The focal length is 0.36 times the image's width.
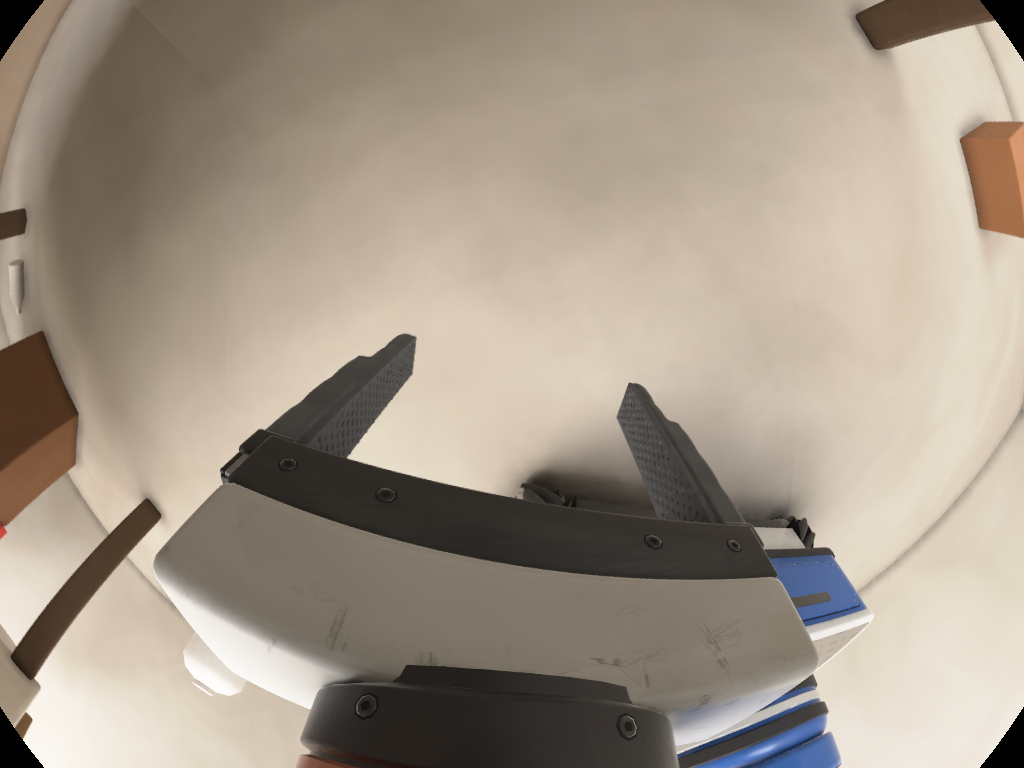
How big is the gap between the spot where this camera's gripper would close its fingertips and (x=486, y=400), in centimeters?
23.0

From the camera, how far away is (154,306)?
0.400 metres

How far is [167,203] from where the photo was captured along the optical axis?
0.335 meters

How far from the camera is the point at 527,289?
0.382 m

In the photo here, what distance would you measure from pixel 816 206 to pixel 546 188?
13.97 inches

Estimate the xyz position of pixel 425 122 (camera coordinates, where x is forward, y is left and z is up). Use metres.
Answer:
(0.313, 0.092, 0.279)

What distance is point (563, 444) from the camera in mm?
453

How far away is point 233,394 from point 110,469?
0.829 m

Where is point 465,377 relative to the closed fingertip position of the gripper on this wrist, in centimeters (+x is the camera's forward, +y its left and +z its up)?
(21.6, 5.9, 0.4)

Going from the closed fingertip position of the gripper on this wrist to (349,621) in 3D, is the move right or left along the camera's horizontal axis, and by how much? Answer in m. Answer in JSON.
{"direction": "left", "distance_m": 0.028}

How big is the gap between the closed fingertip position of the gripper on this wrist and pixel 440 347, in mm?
224

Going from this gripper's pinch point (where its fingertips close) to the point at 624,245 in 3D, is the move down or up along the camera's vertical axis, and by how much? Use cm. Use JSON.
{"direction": "up", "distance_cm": 14.4}

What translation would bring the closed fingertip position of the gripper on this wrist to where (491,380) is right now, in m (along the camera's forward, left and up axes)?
(0.216, 0.028, 0.001)

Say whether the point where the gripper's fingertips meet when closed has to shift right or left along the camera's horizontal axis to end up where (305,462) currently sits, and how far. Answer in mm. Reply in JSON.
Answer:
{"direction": "left", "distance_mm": 51}

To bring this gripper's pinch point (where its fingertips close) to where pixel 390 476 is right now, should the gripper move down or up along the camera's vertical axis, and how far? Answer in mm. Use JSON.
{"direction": "down", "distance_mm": 24}

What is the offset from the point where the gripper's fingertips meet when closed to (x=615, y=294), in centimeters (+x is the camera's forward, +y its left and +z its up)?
(17.0, -10.8, 9.4)

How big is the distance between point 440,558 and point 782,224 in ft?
1.604

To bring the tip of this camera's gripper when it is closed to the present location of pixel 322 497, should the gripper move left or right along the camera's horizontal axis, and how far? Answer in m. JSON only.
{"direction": "left", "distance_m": 0.042}

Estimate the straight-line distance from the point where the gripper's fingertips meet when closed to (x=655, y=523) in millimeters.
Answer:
139

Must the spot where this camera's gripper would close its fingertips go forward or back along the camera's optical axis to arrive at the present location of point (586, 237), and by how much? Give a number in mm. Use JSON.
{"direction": "forward", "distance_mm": 148}
